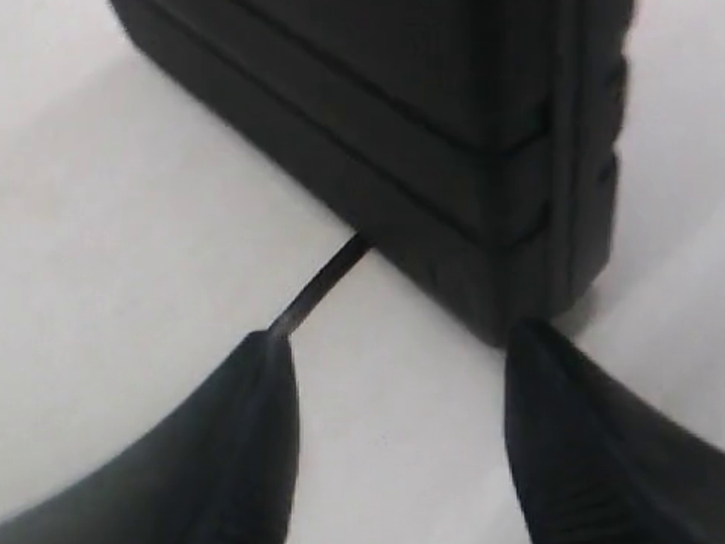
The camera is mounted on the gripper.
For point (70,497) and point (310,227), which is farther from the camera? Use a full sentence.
Between point (70,497) and point (310,227), the one lying at greater depth is point (310,227).
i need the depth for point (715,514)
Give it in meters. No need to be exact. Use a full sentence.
The distance between the camera and point (715,514) comes out to 0.06 m.
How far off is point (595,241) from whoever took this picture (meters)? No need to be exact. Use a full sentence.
The camera depth at point (595,241) is 0.23 m.
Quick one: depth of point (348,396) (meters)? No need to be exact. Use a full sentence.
Point (348,396) has a depth from the camera of 0.28 m.
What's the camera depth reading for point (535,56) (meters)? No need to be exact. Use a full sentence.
Seen from the camera, point (535,56) lies at a depth of 0.15 m.
